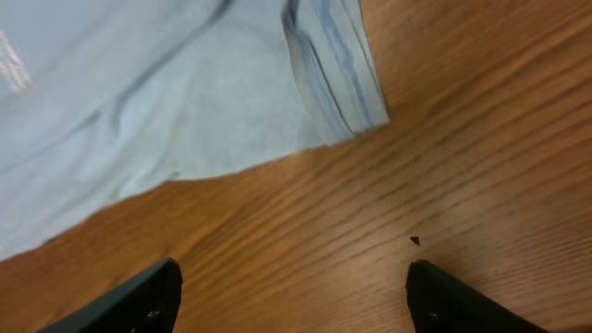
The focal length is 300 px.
Prompt: Figure out if the end effector must move up or down in its own image frame to point at the cloth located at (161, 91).
Response: up

Prompt: What is the depth gap between the gripper fingertips and the cloth, along the approach direction only? Write numbers in words.
Response: fourteen centimetres

Prompt: L/R offset to the cloth from the tips? Write numbers in words.
Response: nine centimetres left

